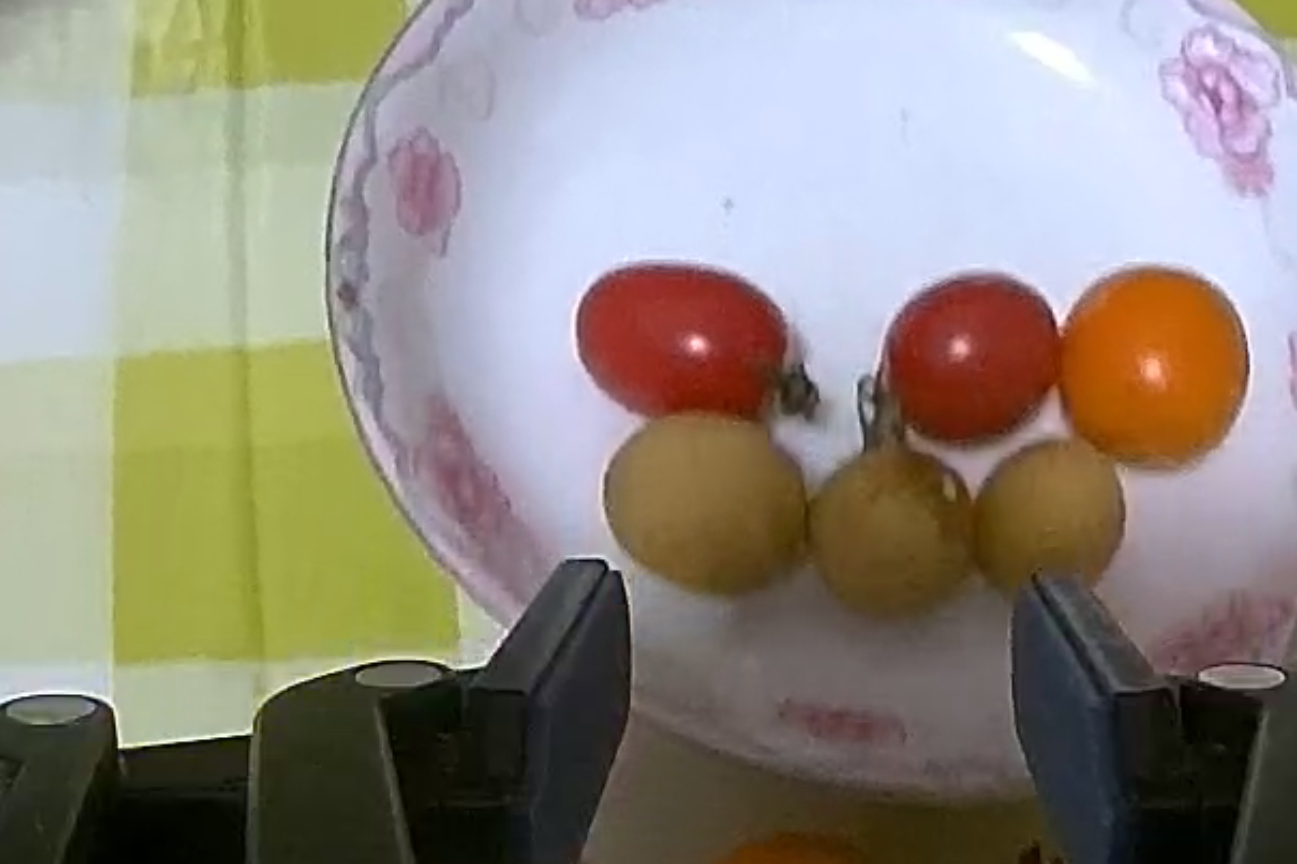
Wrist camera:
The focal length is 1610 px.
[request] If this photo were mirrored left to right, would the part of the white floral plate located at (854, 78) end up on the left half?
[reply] yes
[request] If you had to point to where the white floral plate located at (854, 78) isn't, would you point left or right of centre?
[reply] left
